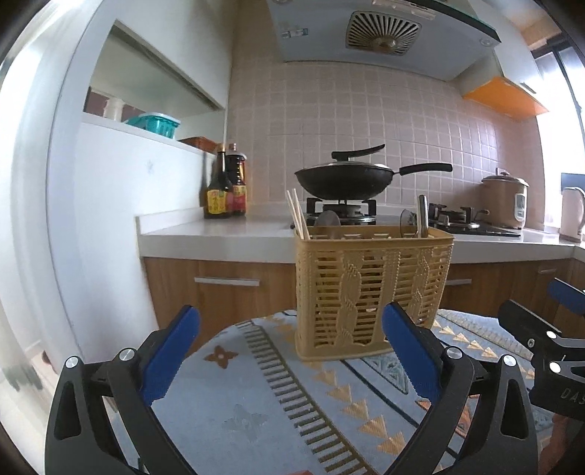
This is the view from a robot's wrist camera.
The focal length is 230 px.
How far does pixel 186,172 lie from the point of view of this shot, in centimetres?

65.3 cm

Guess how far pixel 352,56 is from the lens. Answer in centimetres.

80.0 cm

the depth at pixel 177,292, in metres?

0.464 m

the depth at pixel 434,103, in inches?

32.9 in

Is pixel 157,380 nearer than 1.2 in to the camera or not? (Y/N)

N

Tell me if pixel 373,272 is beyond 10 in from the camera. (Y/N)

N

